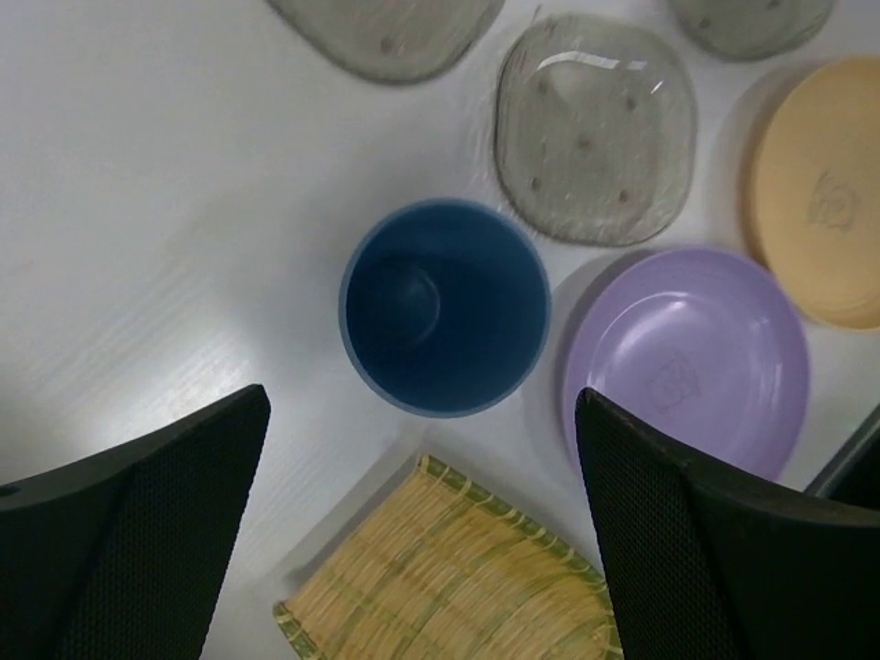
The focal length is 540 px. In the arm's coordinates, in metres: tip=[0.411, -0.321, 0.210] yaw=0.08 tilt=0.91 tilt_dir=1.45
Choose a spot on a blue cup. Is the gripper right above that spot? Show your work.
Blue cup: at (444, 294)
Where the gripper would land: (381, 375)
Offset right in the picture ≈ 0.054 m
Offset up in the picture ≈ 0.042 m
Picture right, in the arm's axes = (cos(yaw), sin(yaw)) = (cos(0.08), sin(0.08)) = (0.997, 0.080)
Picture up, in the arm's axes = (-sin(yaw), cos(yaw)) = (-0.080, 0.997)
Move = offset right * picture right + offset up * picture up = 0.054 * (0.997, 0.080) + 0.042 * (-0.080, 0.997) = (0.050, 0.046) m
Goal = tip + move = (0.411, -0.321) + (0.050, 0.046) = (0.461, -0.275) m
Length of the move = sqrt(0.050^2 + 0.046^2) = 0.068 m
Lined up (within 0.02 m)? 0.068 >= 0.02, so no
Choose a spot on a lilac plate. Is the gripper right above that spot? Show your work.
Lilac plate: at (692, 340)
Where the gripper would land: (381, 375)
Offset right in the picture ≈ 0.237 m
Offset up in the picture ≈ 0.014 m
Picture right, in the arm's axes = (cos(yaw), sin(yaw)) = (cos(0.08), sin(0.08)) = (0.997, 0.080)
Picture up, in the arm's axes = (-sin(yaw), cos(yaw)) = (-0.080, 0.997)
Move = offset right * picture right + offset up * picture up = 0.237 * (0.997, 0.080) + 0.014 * (-0.080, 0.997) = (0.235, 0.033) m
Goal = tip + move = (0.411, -0.321) + (0.235, 0.033) = (0.646, -0.288) m
Length of the move = sqrt(0.235^2 + 0.033^2) = 0.237 m
Lined up (within 0.02 m)? 0.237 >= 0.02, so no
